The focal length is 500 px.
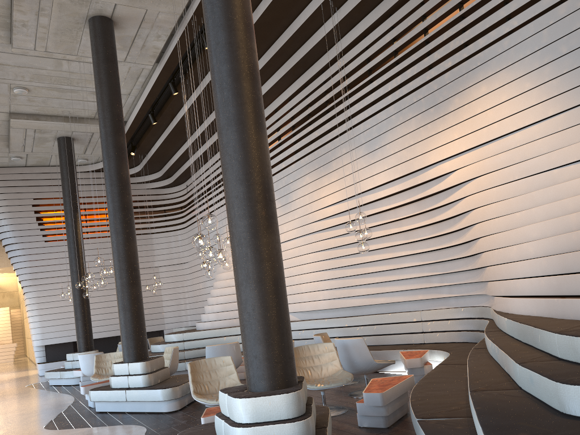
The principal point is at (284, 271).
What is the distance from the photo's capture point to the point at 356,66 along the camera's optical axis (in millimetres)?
7908

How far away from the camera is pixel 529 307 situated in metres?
4.62

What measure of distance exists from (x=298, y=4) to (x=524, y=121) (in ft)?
13.3

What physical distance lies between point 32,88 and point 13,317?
24.7 m

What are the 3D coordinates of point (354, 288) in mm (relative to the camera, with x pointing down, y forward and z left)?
(298, 8728, -1235)

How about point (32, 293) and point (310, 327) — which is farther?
point (32, 293)

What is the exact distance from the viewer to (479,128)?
5.92 metres

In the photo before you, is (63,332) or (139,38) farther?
(63,332)

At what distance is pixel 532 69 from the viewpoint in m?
5.29

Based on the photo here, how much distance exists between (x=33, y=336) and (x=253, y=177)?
44.8 feet

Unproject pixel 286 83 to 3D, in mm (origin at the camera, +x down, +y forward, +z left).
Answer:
(-3561, 9461, -40)

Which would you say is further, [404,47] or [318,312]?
[318,312]

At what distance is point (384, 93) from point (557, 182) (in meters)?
3.05

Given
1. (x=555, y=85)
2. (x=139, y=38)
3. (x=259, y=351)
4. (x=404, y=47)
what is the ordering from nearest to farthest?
(x=259, y=351)
(x=555, y=85)
(x=404, y=47)
(x=139, y=38)

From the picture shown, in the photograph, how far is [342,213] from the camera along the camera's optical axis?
849 cm

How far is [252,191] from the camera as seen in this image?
3.59m

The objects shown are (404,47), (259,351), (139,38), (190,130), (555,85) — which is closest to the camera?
(259,351)

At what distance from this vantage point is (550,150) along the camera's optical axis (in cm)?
519

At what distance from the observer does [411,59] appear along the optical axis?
6768 millimetres

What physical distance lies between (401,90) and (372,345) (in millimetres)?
4165

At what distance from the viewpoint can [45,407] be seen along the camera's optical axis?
8.68 m

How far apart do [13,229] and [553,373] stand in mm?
15099

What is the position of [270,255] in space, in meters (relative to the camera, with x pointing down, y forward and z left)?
(-0.12, 3.59, 0.10)
